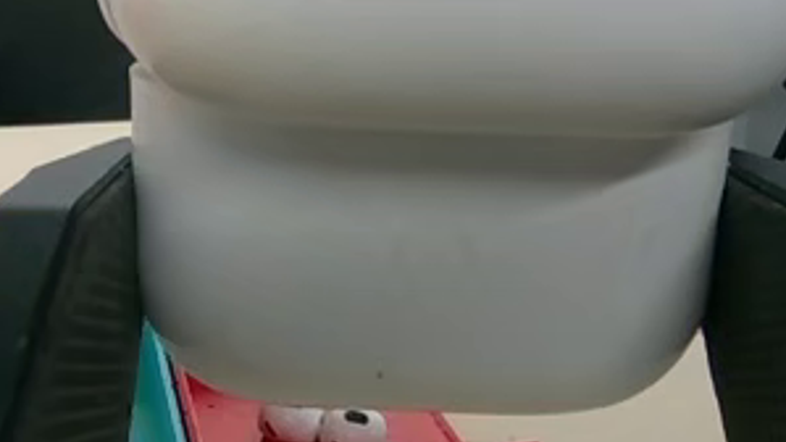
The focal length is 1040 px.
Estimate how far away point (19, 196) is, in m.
0.083
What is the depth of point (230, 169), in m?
0.085
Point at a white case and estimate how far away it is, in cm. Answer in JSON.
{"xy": [461, 119], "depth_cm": 8.0}
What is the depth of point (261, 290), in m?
0.086
